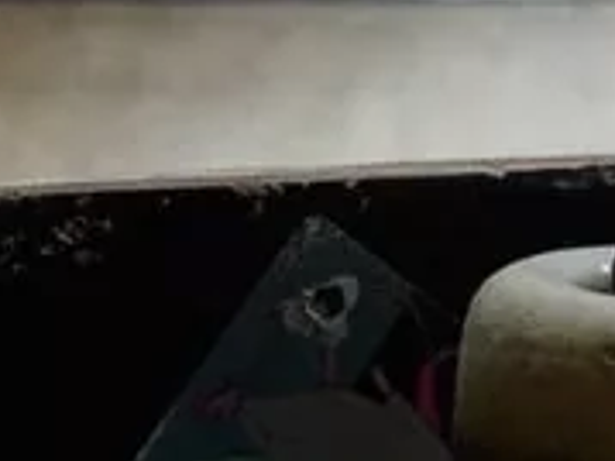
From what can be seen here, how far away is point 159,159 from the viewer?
171 inches

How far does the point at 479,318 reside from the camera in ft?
2.25

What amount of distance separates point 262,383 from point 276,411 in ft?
0.06

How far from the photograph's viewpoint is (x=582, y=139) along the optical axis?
14.0ft

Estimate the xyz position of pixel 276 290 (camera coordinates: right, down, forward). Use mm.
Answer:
(-17, 34, 903)

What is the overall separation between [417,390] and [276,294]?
107 mm

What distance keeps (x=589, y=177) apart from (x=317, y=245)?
177 millimetres

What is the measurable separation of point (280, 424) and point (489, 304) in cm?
26

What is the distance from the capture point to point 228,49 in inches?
198

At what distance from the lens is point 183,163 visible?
4307 mm

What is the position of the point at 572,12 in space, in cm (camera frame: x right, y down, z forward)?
(84, -69, 512)

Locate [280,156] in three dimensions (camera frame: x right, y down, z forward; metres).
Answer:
(-0.07, -0.19, 4.24)

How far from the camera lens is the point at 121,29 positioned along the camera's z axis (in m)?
5.18

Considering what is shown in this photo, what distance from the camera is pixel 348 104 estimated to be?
458 cm

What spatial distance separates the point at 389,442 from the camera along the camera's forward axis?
0.94m

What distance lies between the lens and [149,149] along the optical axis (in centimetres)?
445
